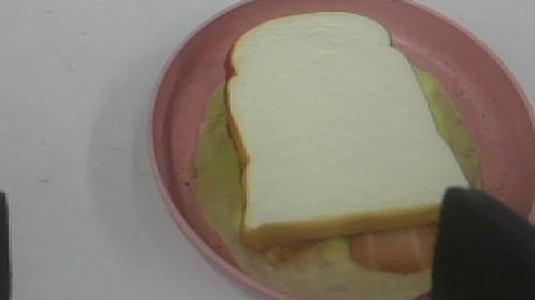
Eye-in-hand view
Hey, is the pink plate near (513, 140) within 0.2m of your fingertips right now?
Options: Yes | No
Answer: No
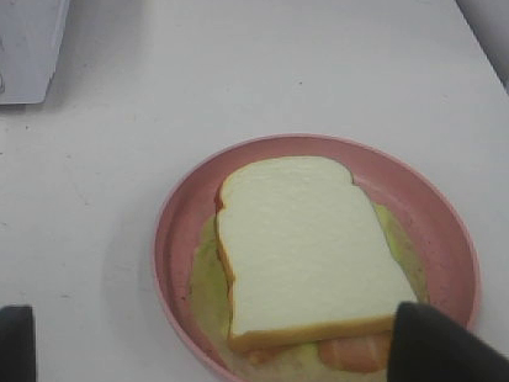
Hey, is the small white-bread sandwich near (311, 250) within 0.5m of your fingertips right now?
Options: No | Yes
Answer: Yes
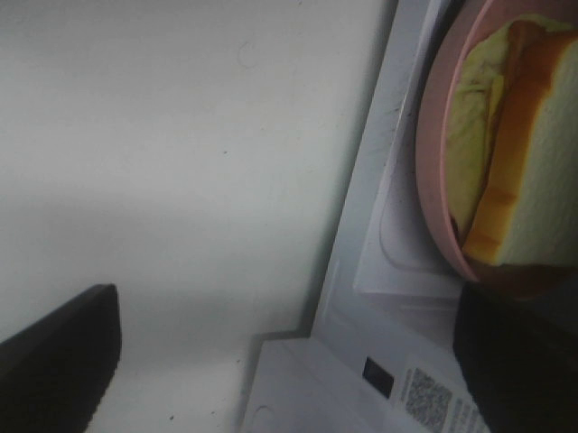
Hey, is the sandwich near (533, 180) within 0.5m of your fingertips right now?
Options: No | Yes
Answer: Yes
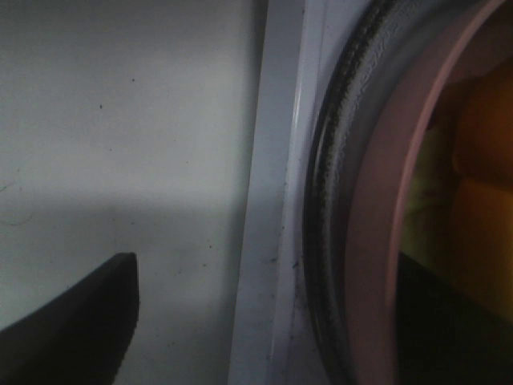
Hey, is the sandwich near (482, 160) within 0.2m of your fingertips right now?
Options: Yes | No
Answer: Yes
